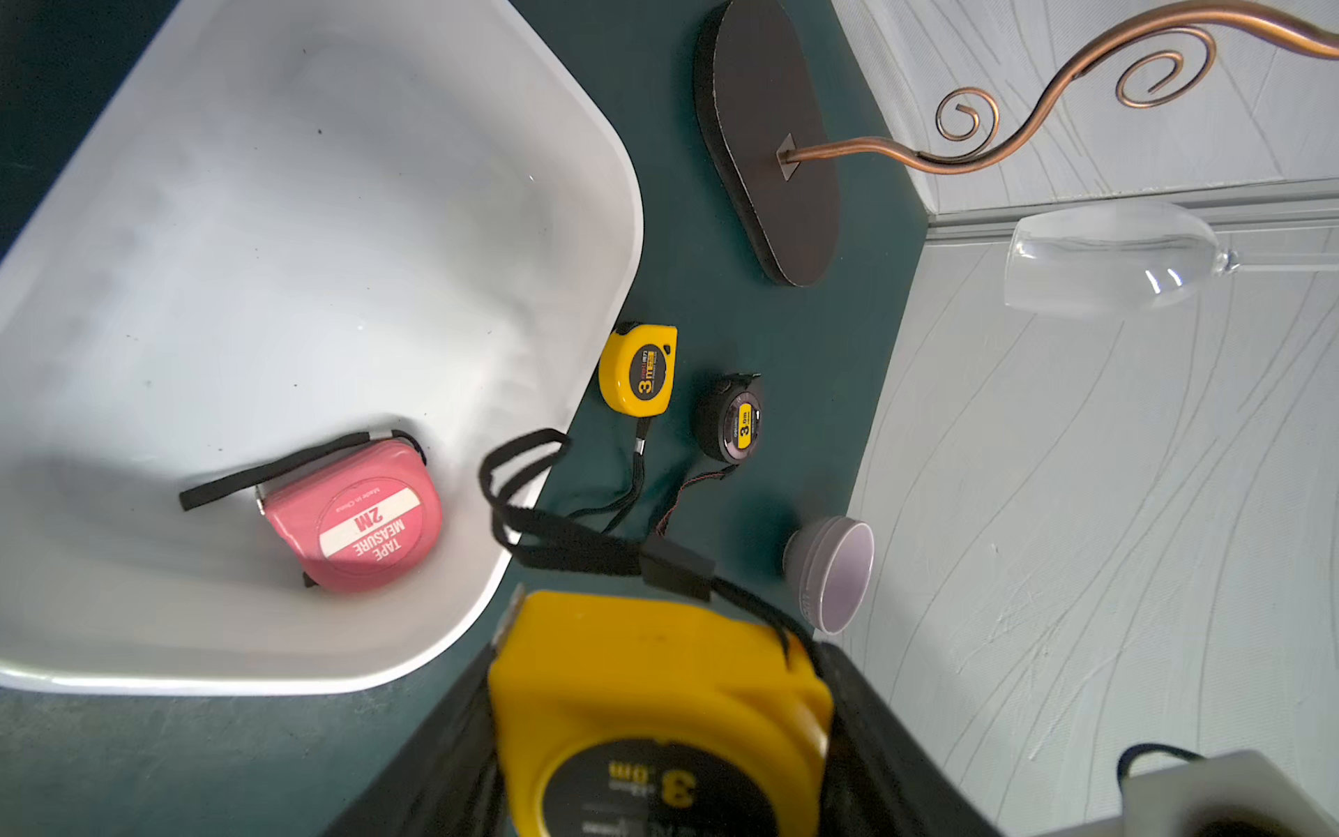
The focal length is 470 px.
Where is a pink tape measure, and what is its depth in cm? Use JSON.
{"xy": [356, 515], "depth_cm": 20.3}
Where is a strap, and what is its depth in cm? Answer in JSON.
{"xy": [258, 475], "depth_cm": 19.2}
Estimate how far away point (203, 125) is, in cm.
16.7
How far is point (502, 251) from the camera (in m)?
0.247
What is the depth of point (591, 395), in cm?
30.1
